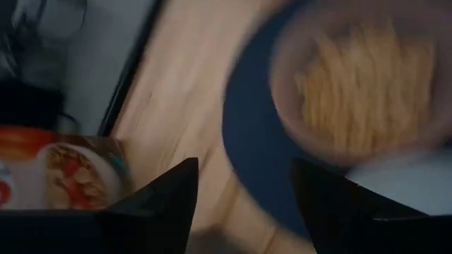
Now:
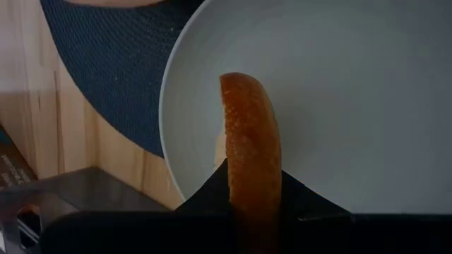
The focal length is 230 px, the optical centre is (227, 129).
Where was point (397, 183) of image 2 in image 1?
out of view
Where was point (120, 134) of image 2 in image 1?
[256, 208]
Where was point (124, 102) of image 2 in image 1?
[271, 188]
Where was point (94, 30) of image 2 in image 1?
[263, 135]
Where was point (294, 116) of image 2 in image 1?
hidden
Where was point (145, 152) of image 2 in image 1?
[277, 227]
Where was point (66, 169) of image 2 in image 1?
hidden
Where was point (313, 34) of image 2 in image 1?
[440, 190]
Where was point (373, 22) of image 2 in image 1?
out of view
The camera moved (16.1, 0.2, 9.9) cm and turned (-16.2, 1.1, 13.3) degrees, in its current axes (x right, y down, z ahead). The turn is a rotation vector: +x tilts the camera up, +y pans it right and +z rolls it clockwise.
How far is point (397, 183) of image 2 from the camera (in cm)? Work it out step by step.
In image 1: out of view, so can't triangulate
Depth by eye: about 13.6 cm
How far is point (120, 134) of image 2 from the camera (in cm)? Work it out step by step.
In image 1: (256, 208)
Lens distortion: small
With the camera's turn undone = (256, 208) rotated by (16.2, -1.1, -13.3) degrees = (259, 133)
Disparity in x = 259 - 120 = 139 px
Pixels from centre = 259 - 227 = 32 px
Depth = (focal length * move right - pixels from centre * move ahead) / disparity = (230 * 16.1 - 32 * 9.9) / 139 = (3703 - 316.8) / 139 = 3386.2 / 139 = 24.4 cm
